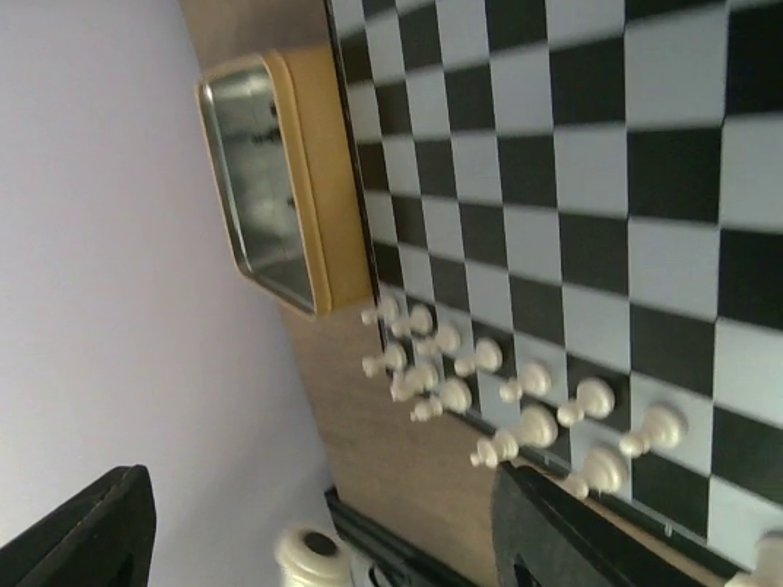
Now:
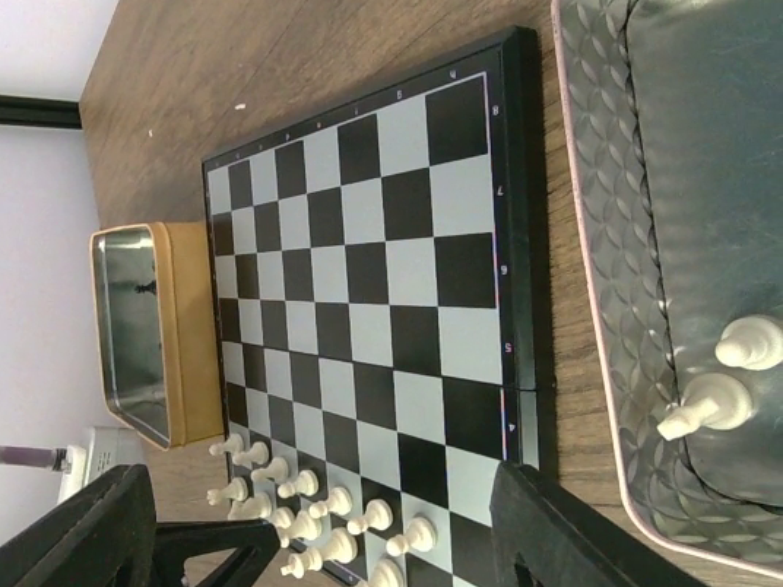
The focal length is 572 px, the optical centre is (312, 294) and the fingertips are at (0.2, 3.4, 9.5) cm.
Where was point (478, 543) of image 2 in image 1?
[760, 446]
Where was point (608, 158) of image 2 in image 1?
out of view
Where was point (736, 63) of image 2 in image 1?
out of view
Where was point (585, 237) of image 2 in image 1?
out of view
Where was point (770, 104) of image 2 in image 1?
out of view
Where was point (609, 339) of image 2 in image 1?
out of view
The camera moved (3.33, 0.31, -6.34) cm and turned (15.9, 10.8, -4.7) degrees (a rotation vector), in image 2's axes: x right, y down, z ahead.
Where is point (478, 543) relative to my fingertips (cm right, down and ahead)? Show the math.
Match in image 1: (760, 446)
Lens distortion: small
Corrected for the turn = (760, 446) rotated by (-15.9, -10.8, 4.7) degrees = (628, 637)
Parallax in x = 628 - 478 = 150 px
Pixels from centre = 628 - 312 = 316 px
Depth = (focal length * move right - pixels from centre * move ahead) / parallax = (572 * 3.33 - 316 * (-6.34)) / 150 = (1904.76 - (-2003.44)) / 150 = 3908.2 / 150 = 26.1 cm
Right of the camera = (x - centre x) * depth / focal length = (478 - 312) * 26.1 / 572 = 7.6 cm
Down from the camera = (y - centre y) * depth / focal length = (543 - 294) * 26.1 / 572 = 11.4 cm
From the fingertips = (right, down, depth) - fingertips = (7.6, 11.4, 26.1) - (0.2, 3.4, 9.5) = (7.4, 8.0, 16.6) cm
Between the fingers? no
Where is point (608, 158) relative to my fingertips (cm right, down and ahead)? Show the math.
Match in image 1: out of view, so can't triangulate
Estimated depth ~ 18.0 cm
Right of the camera = (x - centre x) * depth / focal length = (608 - 312) * 18.0 / 572 = 9.3 cm
Down from the camera = (y - centre y) * depth / focal length = (158 - 294) * 18.0 / 572 = -4.3 cm
From the fingertips = (right, down, depth) - fingertips = (9.3, -4.3, 18.0) - (0.2, 3.4, 9.5) = (9.1, -7.7, 8.5) cm
Between the fingers? no
